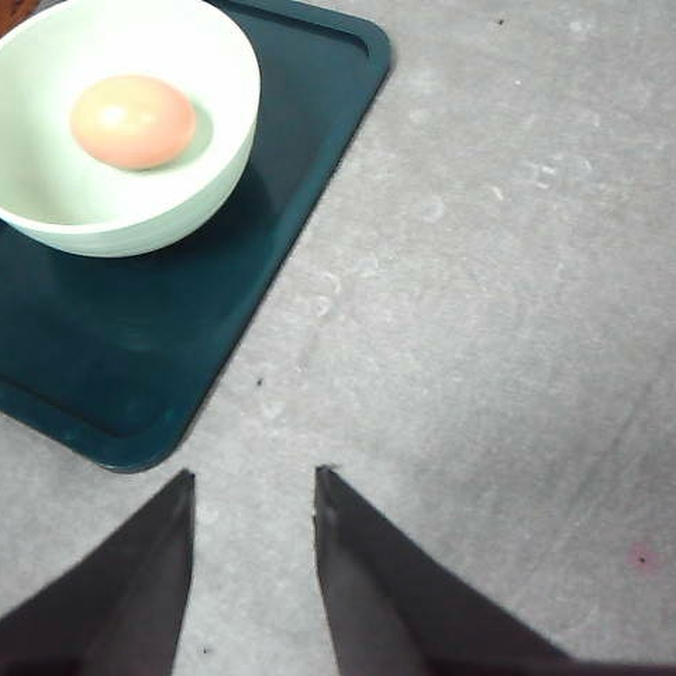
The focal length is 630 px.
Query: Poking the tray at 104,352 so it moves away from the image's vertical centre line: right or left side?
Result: right
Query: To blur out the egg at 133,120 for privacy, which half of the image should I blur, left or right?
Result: left
